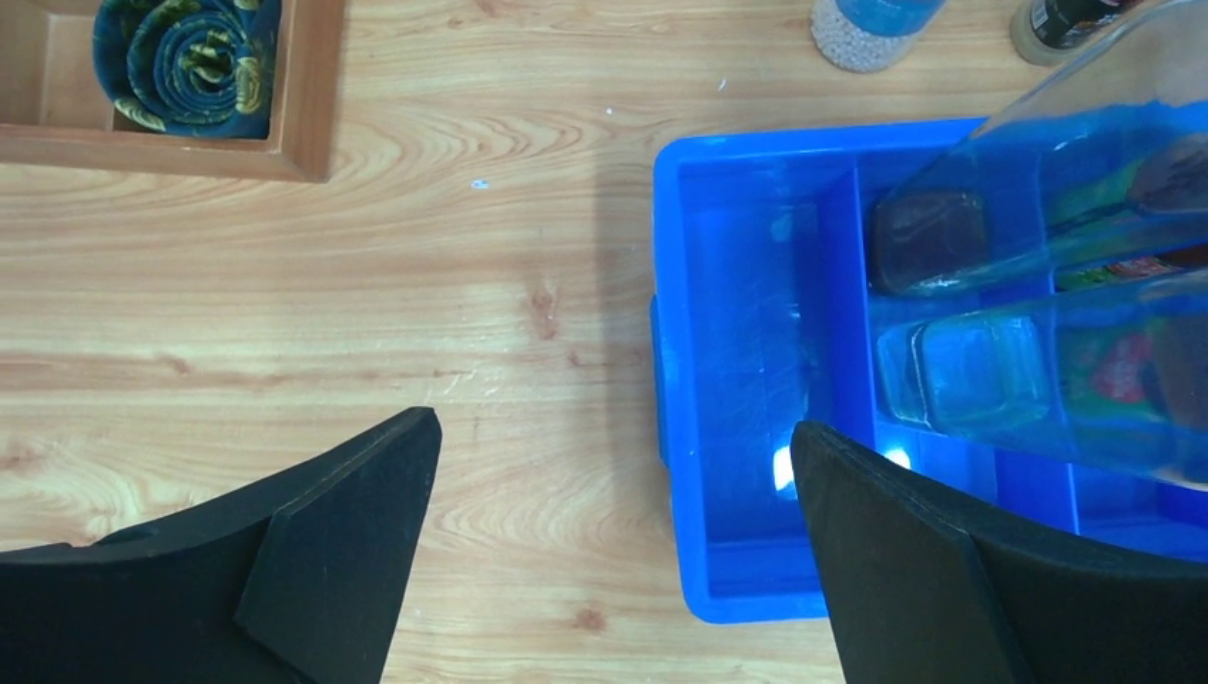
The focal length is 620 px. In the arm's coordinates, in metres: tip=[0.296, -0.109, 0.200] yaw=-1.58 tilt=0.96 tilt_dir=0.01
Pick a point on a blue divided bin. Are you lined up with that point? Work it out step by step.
Blue divided bin: at (765, 305)
Going straight down, the gripper lands at: (627, 412)
Offset right in the picture ≈ 0.074 m
Offset up in the picture ≈ 0.058 m
Picture right, in the arm's axes = (cos(yaw), sin(yaw)) = (cos(-1.58), sin(-1.58)) = (-0.009, -1.000)
Picture up, in the arm's axes = (-sin(yaw), cos(yaw)) = (1.000, -0.009)
Move = offset right × picture right + offset up × picture up = 0.074 × (-0.009, -1.000) + 0.058 × (1.000, -0.009) = (0.057, -0.075) m
Goal = tip + move = (0.296, -0.109) + (0.057, -0.075) = (0.353, -0.184) m
Distance to move = √(0.057² + (-0.075)²) = 0.094 m
Lined up (within 0.02 m)? 0.094 ≥ 0.02, so no
